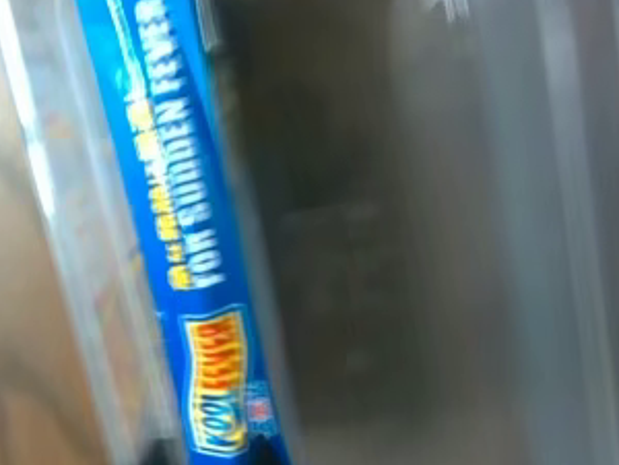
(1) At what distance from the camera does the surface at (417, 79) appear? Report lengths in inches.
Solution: 9.5 in
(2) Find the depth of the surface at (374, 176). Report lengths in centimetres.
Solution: 24.7 cm
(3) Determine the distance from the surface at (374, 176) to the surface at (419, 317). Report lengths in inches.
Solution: 2.2 in
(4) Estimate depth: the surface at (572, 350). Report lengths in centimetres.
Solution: 26.4 cm
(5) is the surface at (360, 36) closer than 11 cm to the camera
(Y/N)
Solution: N
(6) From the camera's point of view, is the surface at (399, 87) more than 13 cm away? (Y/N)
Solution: Y
